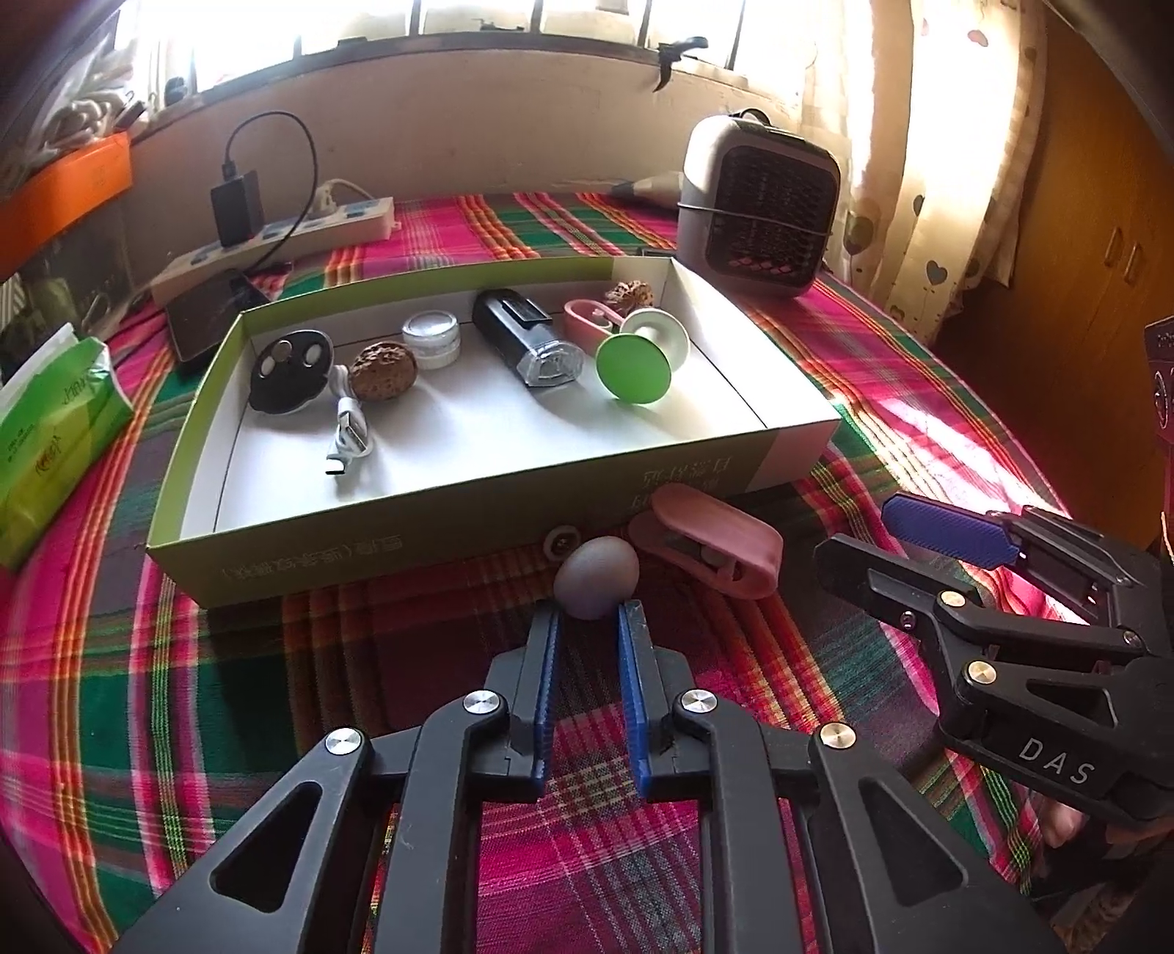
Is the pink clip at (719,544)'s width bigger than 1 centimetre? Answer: yes
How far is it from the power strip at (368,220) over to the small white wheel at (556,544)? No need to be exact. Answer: 34 centimetres
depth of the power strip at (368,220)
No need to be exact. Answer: 30 centimetres
